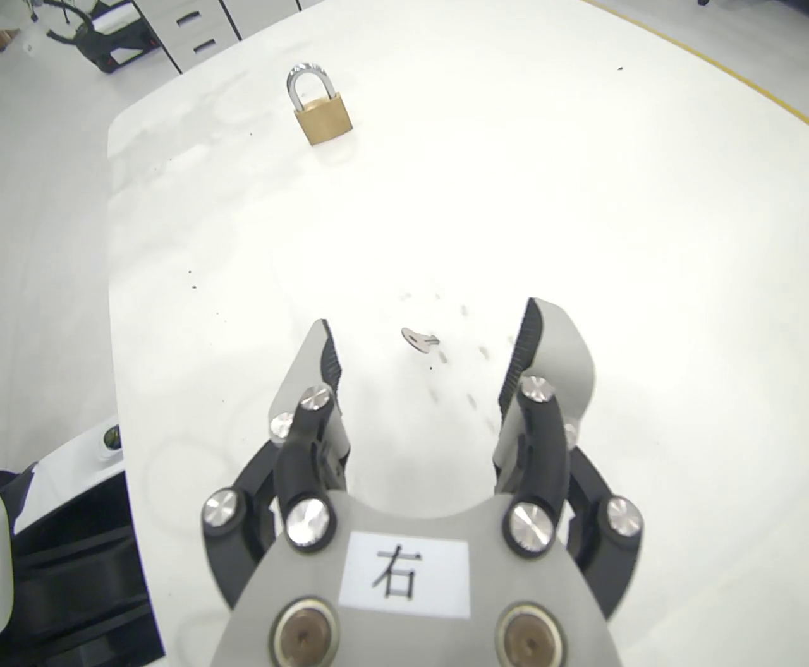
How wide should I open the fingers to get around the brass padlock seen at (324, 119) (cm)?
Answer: 4.2 cm
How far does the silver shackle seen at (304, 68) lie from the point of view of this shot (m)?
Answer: 0.246 m
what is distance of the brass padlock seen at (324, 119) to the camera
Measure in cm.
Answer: 27.9 cm
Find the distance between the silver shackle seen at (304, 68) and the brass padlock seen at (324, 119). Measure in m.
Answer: 0.041 m
